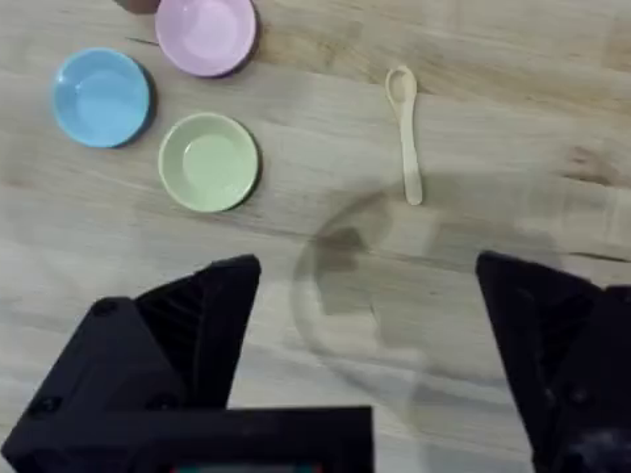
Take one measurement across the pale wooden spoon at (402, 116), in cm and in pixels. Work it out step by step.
Real span ≈ 10.8 cm
Opposite edges: (400, 64), (407, 200)
Apparent span = √((407 − 400)² + (200 − 64)²) = 136 px
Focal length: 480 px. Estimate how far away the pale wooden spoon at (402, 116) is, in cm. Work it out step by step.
Depth = focal length × real span ÷ apparent span = 480 × 10.8 ÷ 136 = 38.1 cm
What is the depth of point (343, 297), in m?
0.396
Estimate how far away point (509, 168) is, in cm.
38.7
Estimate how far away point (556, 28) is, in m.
0.381
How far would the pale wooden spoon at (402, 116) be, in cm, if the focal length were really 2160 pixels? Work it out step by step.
Depth = focal length × real span ÷ apparent span = 2160 × 10.8 ÷ 136 = 171.5 cm
